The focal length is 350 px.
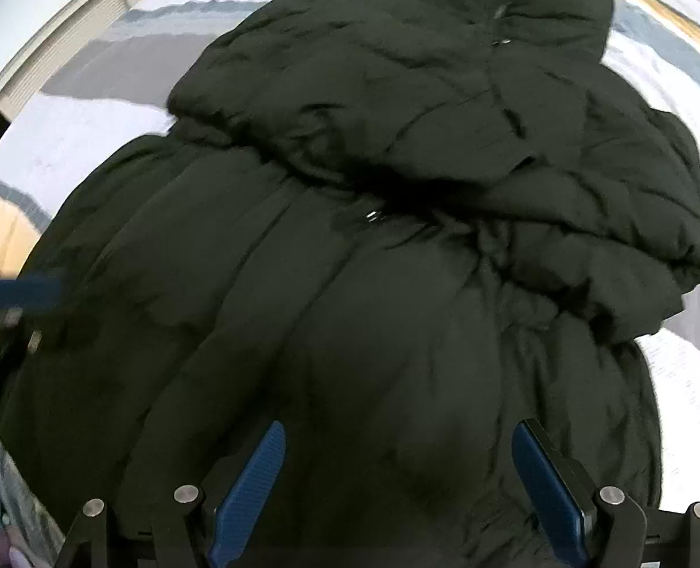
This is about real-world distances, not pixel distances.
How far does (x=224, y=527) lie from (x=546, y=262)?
19.8cm

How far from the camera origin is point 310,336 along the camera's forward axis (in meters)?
0.175

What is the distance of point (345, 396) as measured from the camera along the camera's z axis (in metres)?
0.164

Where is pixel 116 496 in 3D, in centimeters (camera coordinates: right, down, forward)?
(-14.5, 11.6, 14.6)

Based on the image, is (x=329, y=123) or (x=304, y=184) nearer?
(x=329, y=123)

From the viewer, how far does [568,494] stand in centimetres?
6.0

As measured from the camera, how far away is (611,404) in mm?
163

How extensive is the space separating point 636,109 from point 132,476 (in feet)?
1.480

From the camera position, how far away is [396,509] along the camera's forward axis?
0.149 meters

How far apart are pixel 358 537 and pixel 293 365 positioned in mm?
96

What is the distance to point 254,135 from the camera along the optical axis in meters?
0.225

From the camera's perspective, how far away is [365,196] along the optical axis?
0.748 ft

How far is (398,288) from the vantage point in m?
0.182

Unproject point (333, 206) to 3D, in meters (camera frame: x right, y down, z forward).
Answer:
(-0.011, -0.048, 0.216)

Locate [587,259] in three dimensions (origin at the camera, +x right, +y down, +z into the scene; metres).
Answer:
(0.133, -0.018, 0.168)

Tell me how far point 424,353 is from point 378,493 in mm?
75

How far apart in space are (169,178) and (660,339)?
16.38 inches

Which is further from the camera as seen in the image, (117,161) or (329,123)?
(117,161)

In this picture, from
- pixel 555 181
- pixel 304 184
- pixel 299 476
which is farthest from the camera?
pixel 304 184

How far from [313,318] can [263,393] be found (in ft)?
0.155

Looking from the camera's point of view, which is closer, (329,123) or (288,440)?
(288,440)

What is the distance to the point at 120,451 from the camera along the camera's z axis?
15.8cm

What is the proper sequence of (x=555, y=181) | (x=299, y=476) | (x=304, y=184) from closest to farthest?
1. (x=299, y=476)
2. (x=555, y=181)
3. (x=304, y=184)
